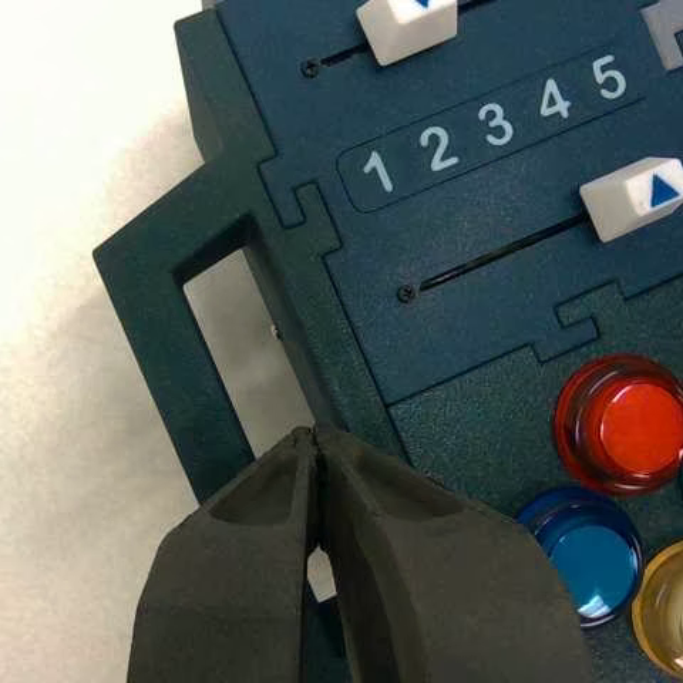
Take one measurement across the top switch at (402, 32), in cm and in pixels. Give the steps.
Actual span ≈ 2.0 cm
Edge pixels: (364, 32), (456, 32)
Span in pixels = 456 − 364 = 92 px
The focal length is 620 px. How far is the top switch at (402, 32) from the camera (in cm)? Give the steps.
Distance from the camera = focal length × actual span / span in pixels = 620 × 2.0 / 92 = 13.5 cm
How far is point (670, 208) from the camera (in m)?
0.132
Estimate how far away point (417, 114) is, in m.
0.140
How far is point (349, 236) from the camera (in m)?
0.139
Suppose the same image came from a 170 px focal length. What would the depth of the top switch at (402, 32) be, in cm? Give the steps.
Distance from the camera = focal length × actual span / span in pixels = 170 × 2.0 / 92 = 3.7 cm
